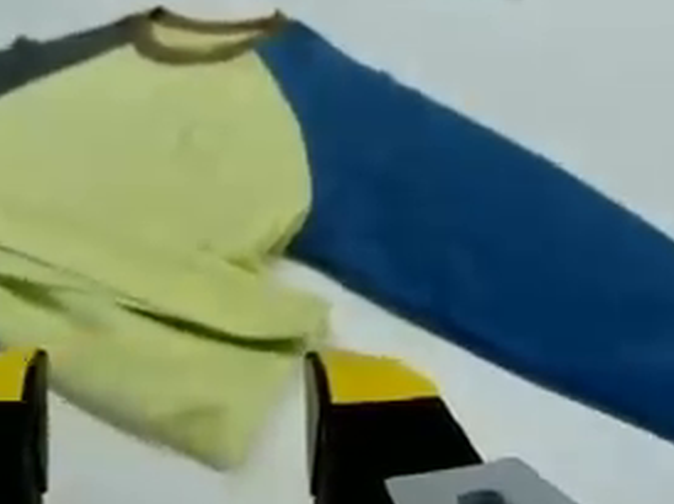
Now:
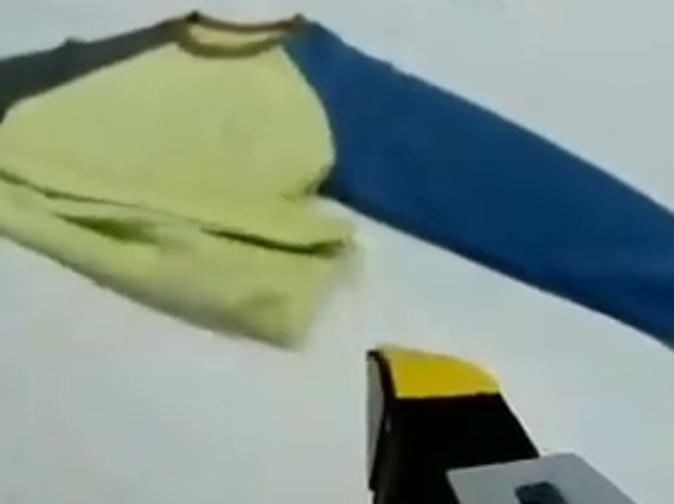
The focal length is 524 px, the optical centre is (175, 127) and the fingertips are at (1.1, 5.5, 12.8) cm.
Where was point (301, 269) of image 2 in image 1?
[250, 370]
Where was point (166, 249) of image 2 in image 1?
[84, 325]
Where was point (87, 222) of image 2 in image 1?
out of view
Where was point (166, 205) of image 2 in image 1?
[93, 263]
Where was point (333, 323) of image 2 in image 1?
[284, 435]
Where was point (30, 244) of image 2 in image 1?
out of view
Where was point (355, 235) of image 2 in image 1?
[327, 315]
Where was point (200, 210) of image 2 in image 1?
[129, 275]
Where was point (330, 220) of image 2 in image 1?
[297, 296]
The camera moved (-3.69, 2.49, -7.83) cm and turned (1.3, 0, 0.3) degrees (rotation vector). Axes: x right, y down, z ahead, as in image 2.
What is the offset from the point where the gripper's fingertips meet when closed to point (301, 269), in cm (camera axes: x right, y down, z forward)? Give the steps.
Match in image 1: (250, 370)
Lens distortion: too large to triangulate
Estimated depth ≈ 27.5 cm
Right of the camera ≈ 6.9 cm
Down from the camera ≈ 7.8 cm
Offset = (right, down, depth) - fingertips = (6.9, 7.8, 27.5) - (1.1, 5.5, 12.8) = (5.8, 2.3, 14.7) cm
Between the fingers? no
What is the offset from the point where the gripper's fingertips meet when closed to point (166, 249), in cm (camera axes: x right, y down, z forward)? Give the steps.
Match in image 1: (84, 325)
Lens distortion: too large to triangulate
Estimated depth ≈ 31.3 cm
Right of the camera = (x - centre x) · depth / focal length = (166 - 175) · 31.3 / 524 = -0.5 cm
Down from the camera = (y - centre y) · depth / focal length = (249 - 127) · 31.3 / 524 = 7.3 cm
Offset = (right, down, depth) - fingertips = (-0.5, 7.3, 31.3) - (1.1, 5.5, 12.8) = (-1.6, 1.8, 18.5) cm
Between the fingers? no
